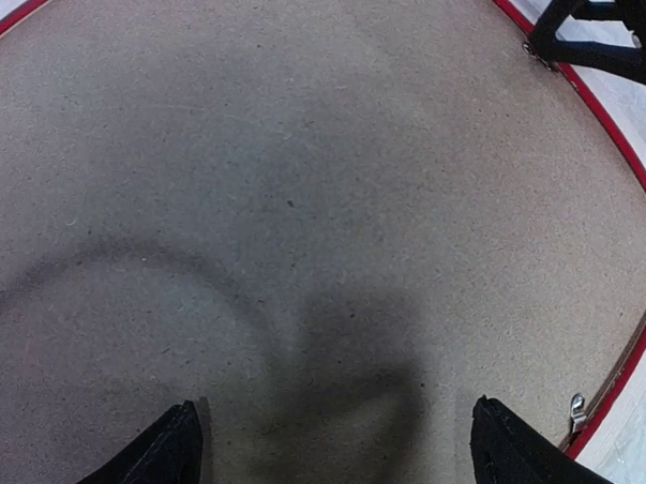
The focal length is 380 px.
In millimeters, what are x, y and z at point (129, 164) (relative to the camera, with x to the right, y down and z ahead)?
(-66, -26, 116)

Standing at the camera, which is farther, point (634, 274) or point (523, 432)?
point (634, 274)

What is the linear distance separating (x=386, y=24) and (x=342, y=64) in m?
0.033

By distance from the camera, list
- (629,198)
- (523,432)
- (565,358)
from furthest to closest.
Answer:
1. (629,198)
2. (565,358)
3. (523,432)

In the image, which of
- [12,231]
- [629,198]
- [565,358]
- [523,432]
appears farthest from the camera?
[629,198]

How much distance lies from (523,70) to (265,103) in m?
0.123

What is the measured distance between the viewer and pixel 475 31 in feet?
0.493

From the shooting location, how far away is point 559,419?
121 mm

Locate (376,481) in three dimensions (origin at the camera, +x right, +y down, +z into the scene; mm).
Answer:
(17, 79, 107)

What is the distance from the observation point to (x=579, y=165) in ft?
0.482

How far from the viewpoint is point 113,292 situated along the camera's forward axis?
0.351ft

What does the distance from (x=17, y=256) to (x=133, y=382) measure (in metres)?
0.062

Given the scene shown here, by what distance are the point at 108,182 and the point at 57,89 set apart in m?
0.053

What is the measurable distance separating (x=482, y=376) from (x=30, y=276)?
161 millimetres

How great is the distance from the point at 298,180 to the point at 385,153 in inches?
1.30

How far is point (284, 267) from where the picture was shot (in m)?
0.117

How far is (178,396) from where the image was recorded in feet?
0.341

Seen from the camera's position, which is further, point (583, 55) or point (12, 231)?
point (583, 55)

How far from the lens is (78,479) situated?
0.091 metres

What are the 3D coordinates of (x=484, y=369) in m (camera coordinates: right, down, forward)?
(0.057, 0.045, 0.120)

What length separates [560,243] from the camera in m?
0.136

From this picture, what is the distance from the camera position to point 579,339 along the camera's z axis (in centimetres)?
12.9

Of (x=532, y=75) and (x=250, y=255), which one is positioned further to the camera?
(x=532, y=75)
